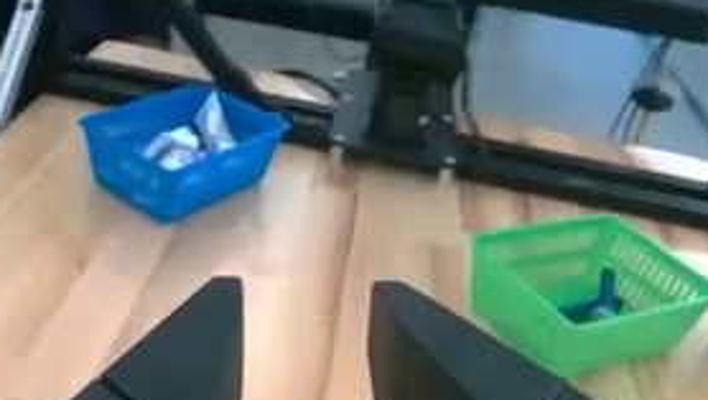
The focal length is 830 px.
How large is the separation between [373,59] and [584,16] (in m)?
0.44

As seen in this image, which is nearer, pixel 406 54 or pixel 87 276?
pixel 87 276

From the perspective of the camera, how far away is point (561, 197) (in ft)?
2.72

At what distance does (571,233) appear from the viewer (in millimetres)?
672

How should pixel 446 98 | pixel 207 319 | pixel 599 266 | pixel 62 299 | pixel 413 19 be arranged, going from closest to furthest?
pixel 207 319 < pixel 62 299 < pixel 599 266 < pixel 413 19 < pixel 446 98

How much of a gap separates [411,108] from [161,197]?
27.8 centimetres

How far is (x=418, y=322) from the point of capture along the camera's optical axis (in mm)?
92

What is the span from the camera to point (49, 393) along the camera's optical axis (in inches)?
18.31

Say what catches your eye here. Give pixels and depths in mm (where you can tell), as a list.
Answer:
- green tray [589, 289]: 691 mm
- blue tray [179, 149]

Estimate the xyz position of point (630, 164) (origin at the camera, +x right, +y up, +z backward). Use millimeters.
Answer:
(289, 39, -924)

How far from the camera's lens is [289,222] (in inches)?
27.15

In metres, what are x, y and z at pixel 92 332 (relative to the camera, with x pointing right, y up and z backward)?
(-0.169, -0.085, -0.519)

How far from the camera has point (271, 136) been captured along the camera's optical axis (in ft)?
2.30

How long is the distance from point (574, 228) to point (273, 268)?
0.777ft

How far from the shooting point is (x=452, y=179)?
0.83 meters

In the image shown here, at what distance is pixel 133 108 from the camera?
699 mm

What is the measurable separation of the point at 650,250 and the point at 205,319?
0.62 m

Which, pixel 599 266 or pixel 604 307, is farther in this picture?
pixel 599 266
